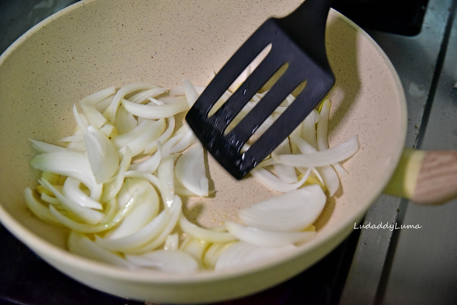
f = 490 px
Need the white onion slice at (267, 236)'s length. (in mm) 60 millimetres
